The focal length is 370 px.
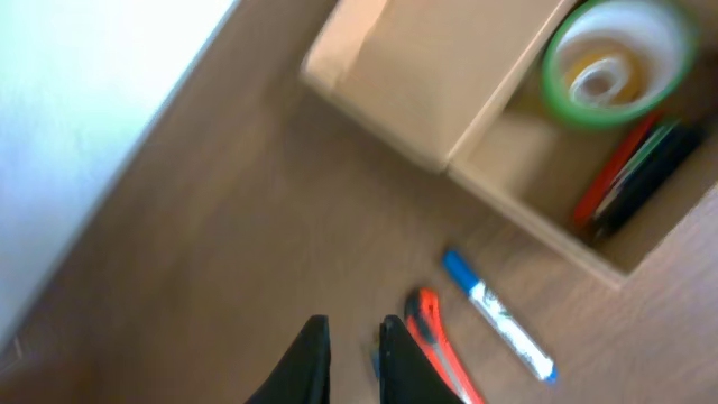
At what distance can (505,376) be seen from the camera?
0.338 m

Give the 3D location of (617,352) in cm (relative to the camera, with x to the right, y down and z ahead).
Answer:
(22.1, 12.9, 30.9)

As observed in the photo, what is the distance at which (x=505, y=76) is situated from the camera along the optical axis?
24.8 cm

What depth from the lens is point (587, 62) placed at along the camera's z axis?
1.002ft

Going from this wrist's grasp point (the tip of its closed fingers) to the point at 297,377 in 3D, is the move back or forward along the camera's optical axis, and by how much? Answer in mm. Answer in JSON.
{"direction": "back", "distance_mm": 32}

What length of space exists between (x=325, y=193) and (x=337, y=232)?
44 millimetres

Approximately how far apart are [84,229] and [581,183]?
62.3 centimetres

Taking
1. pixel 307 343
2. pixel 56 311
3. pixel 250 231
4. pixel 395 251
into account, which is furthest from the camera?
pixel 56 311

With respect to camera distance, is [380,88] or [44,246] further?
[44,246]

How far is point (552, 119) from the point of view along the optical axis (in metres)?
0.322

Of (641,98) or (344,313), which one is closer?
(641,98)

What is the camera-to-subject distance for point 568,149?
0.319m

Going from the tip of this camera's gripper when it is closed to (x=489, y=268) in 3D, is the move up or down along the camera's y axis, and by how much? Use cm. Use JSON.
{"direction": "down", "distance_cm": 2.8}

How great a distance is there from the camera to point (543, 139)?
1.066 feet

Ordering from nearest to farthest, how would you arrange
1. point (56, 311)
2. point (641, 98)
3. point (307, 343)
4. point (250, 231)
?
point (307, 343) < point (641, 98) < point (250, 231) < point (56, 311)

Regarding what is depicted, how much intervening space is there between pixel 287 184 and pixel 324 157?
5.4 cm

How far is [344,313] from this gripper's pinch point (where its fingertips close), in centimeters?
30.6

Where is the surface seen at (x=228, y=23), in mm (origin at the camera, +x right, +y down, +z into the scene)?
(-157, -215, 431)

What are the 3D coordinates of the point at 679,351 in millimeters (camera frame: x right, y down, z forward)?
(262, 122, 295)

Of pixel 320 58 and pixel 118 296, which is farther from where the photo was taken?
pixel 118 296

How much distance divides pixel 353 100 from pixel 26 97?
32.2 centimetres

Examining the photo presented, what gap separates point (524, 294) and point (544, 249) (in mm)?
45

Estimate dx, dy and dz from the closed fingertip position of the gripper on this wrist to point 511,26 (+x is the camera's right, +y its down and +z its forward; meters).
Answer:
(0.105, -0.156, 0.155)

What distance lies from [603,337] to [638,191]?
130mm

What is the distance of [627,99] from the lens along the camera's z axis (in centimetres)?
29.6

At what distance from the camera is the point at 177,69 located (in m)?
0.446

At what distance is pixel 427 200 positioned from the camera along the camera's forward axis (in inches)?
14.12
